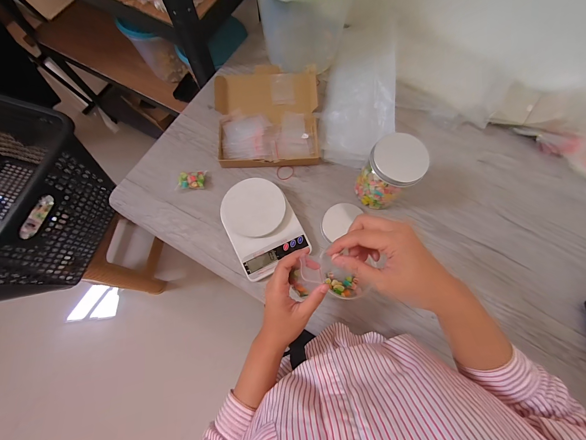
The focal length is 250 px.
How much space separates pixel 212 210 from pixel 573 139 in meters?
0.733

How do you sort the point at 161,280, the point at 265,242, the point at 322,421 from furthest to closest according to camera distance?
the point at 161,280
the point at 265,242
the point at 322,421

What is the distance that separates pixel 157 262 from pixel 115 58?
0.867 m

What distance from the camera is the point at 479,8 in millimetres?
540

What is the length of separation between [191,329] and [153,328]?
280 millimetres

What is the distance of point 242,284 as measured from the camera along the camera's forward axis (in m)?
0.474

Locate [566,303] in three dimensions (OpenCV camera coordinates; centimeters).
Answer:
(50.4, 15.3, 46.7)

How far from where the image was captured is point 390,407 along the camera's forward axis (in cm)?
21.0

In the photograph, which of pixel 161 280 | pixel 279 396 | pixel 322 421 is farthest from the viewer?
pixel 161 280

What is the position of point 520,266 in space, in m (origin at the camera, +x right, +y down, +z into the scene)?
(0.437, 0.089, 0.488)

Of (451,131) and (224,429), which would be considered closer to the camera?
(224,429)

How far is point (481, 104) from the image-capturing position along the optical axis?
0.558 metres

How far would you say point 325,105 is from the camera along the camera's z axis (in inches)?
22.46

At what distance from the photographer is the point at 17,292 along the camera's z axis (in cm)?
55.2

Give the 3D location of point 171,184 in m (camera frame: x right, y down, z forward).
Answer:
(-0.247, -0.073, 0.517)

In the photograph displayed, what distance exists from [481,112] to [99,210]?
99.0cm

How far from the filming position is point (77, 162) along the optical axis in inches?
22.75

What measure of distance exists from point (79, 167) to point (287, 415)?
2.210 ft

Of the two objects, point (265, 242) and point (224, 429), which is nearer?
point (224, 429)

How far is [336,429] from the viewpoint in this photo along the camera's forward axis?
0.649 ft

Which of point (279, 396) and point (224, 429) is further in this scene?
point (224, 429)

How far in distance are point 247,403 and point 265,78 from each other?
62.6 centimetres

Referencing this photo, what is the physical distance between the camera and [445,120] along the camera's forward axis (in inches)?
22.33
